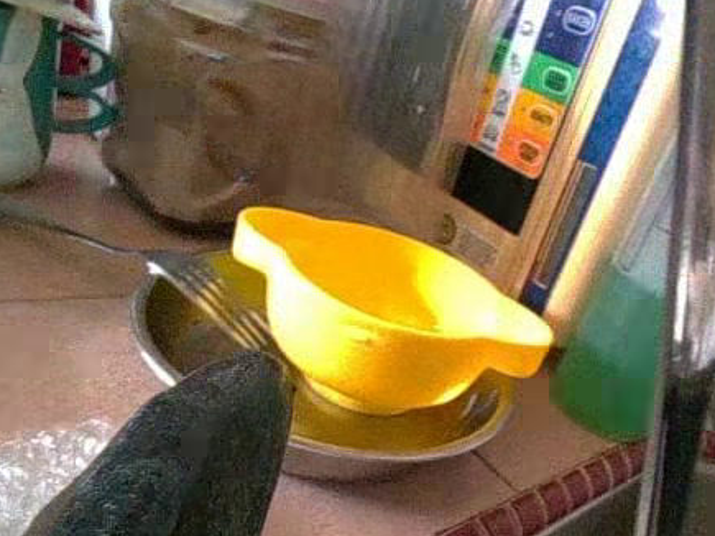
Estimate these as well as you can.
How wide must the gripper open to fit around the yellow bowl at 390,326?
11.7 cm
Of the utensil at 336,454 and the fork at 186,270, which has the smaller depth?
The utensil
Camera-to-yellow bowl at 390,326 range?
24.2 cm
